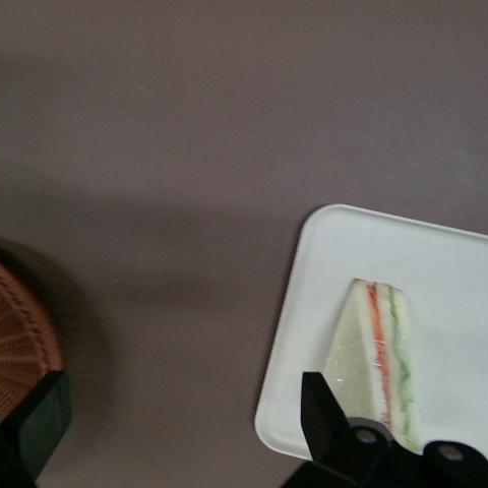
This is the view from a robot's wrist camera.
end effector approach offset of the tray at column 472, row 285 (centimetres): 20.6
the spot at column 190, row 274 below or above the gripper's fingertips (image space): above
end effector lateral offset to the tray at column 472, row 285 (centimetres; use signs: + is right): 25.3
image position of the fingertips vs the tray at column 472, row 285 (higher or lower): lower
